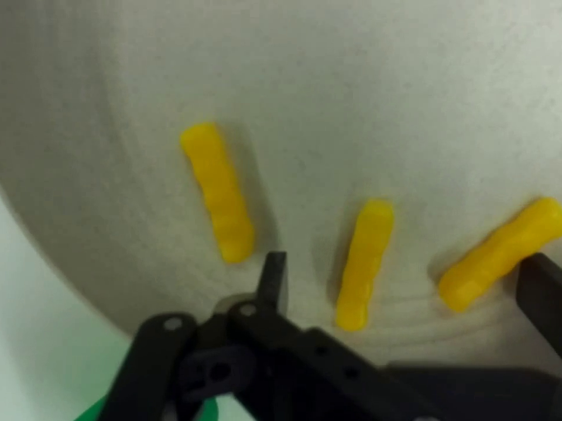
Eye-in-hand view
How far is the spot at (x=339, y=304) from where the picture was taken?
Answer: Roughly 169 millimeters.
How far is the spot at (x=414, y=354) from where the picture was taken?
Answer: Roughly 168 millimeters.
How far is the spot at (x=368, y=342) from where the picture was taken?
Answer: Roughly 174 millimeters.
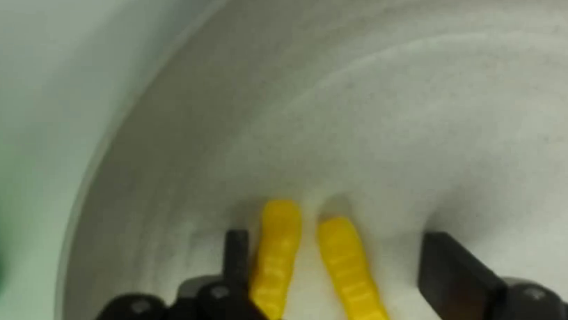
How far is the spot at (x=10, y=193) from where the picture was taken?
Answer: Roughly 164 millimeters.
How far is the spot at (x=543, y=206) from where the picture was taken?
Answer: Roughly 172 millimeters.
How far is the spot at (x=535, y=179) from where the picture was taken?
Answer: Roughly 169 millimeters.
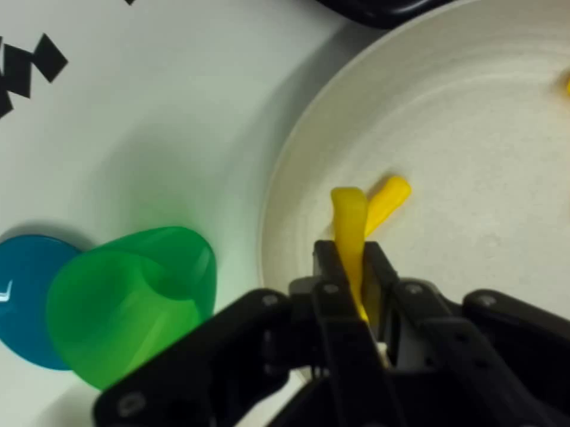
How far is the spot at (x=27, y=149) from where the picture was taken?
Answer: Roughly 265 millimeters.
How far is the spot at (x=542, y=47) from where the picture was taken?
Answer: Roughly 215 millimeters.
How far is the spot at (x=101, y=333) from where the picture was taken?
Answer: Roughly 231 millimeters.
